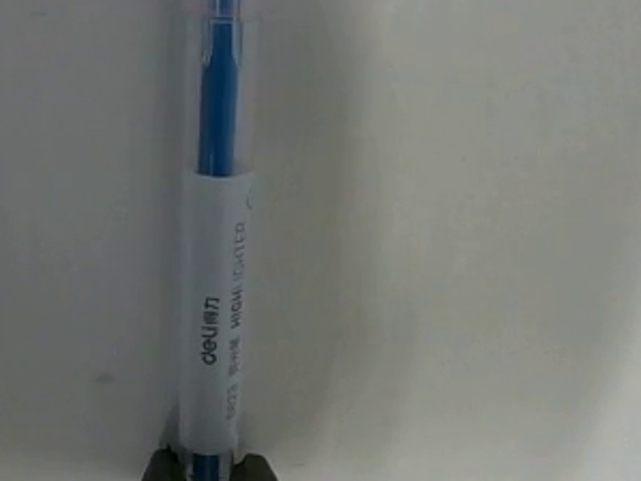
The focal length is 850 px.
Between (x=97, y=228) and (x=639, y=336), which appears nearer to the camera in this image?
(x=97, y=228)

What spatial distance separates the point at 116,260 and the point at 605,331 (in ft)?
0.273

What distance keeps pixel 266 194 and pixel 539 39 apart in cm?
4.2

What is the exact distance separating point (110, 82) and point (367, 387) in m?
0.066

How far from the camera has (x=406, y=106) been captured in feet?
0.402

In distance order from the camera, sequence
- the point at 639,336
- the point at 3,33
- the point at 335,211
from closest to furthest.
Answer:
the point at 3,33, the point at 335,211, the point at 639,336

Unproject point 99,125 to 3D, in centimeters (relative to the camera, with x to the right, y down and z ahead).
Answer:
(-3.0, -1.5, 11.4)

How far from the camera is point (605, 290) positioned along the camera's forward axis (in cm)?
14.4

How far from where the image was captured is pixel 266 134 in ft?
0.393

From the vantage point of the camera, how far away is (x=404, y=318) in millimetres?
138

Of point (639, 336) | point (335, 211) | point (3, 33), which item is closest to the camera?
point (3, 33)

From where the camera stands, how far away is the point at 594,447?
0.160m

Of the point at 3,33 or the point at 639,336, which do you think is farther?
the point at 639,336

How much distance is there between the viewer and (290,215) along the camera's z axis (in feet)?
0.413

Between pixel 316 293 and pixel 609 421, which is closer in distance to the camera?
pixel 316 293

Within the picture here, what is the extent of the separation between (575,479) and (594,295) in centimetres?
4.2

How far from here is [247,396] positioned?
0.455 feet

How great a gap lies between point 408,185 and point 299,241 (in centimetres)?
1.8

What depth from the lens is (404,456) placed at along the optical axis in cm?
15.2

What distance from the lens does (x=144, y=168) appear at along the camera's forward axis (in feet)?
0.386

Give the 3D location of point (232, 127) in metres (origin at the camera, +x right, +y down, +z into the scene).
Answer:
(-0.012, -0.015, 0.115)

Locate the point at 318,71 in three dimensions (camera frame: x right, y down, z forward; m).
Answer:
(-0.001, -0.022, 0.117)
